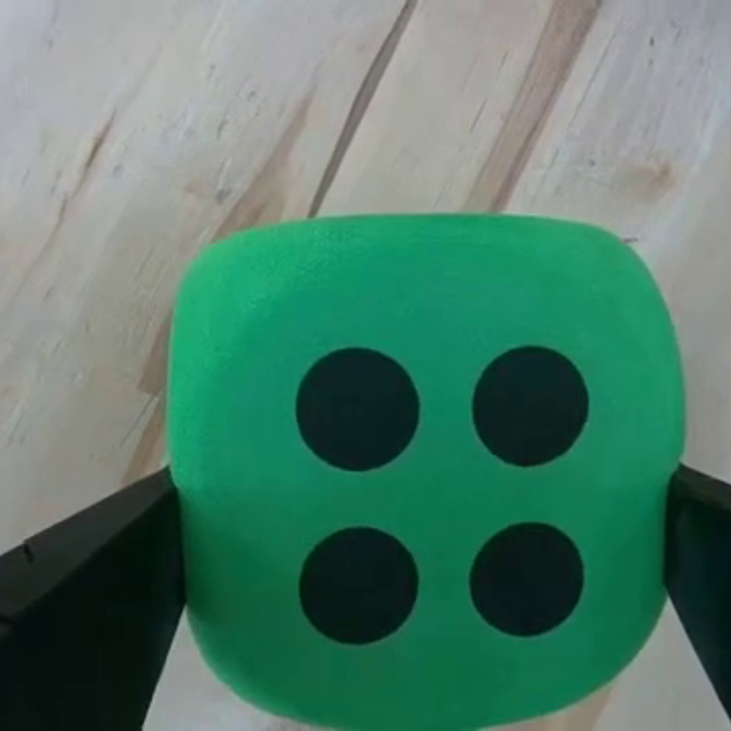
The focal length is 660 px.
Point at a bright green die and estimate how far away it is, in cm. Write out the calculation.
Location: (427, 392)
Opposite edges: (173, 472), (671, 472)
Apparent span = 671 − 173 = 498 px
Physical span ≈ 7.1 cm
Depth = focal length × physical span / apparent span = 660 × 7.1 / 498 = 9.4 cm
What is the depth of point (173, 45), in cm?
16.1
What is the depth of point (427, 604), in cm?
9.2
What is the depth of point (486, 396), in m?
0.090
